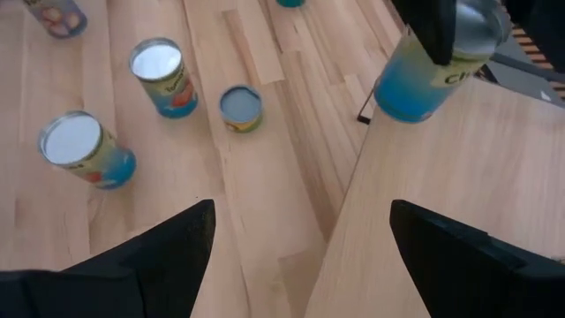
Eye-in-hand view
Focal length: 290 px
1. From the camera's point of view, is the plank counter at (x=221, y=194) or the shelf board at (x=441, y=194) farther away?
The plank counter.
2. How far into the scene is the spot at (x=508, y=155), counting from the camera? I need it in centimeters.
28.0 cm.
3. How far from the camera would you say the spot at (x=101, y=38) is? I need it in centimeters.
49.8 cm.
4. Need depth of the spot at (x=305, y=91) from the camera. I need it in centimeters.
47.2 cm.
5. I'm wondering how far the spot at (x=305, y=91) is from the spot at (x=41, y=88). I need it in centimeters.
42.2 cm.
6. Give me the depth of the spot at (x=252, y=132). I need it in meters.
0.440 m.
